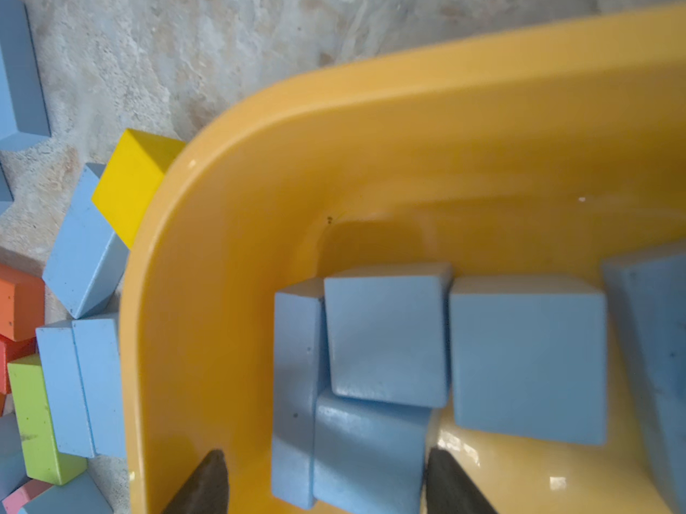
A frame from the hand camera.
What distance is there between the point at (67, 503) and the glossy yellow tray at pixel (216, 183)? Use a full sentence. In the real scene, the point at (67, 503) and the glossy yellow tray at pixel (216, 183) are separated by 20.9 centimeters, point to point.
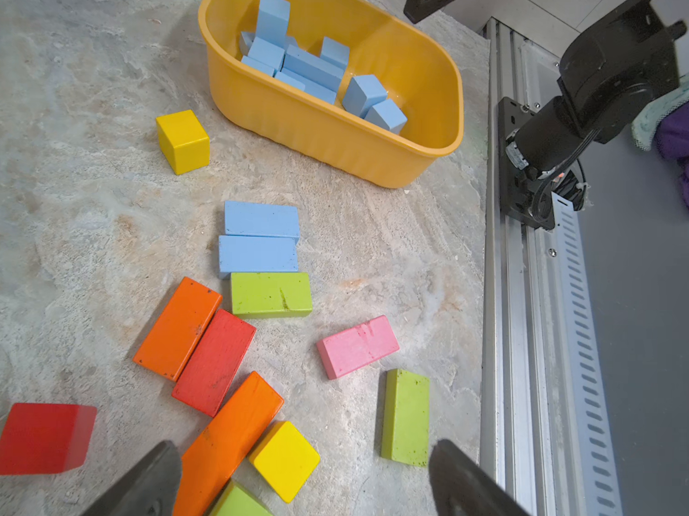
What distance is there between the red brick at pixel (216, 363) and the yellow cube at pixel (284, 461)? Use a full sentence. In the real scene, the red brick at pixel (216, 363) and the yellow cube at pixel (284, 461) are separated by 6.7 centimeters, point to point.
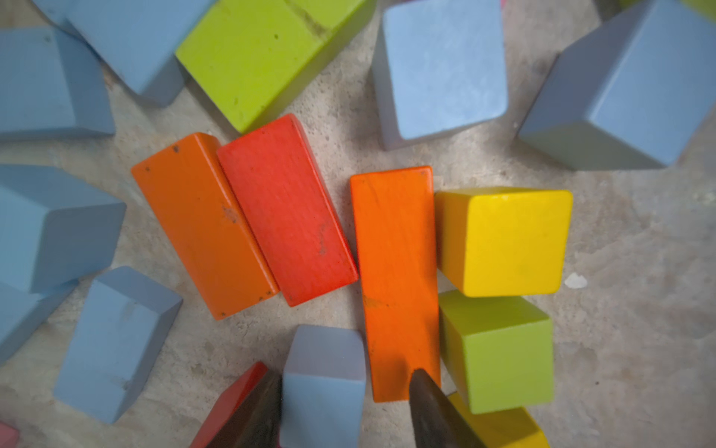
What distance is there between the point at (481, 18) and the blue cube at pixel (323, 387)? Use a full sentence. In the real scene, the point at (481, 18) and the blue cube at pixel (323, 387) are separated by 11.2 centimeters, point to point.
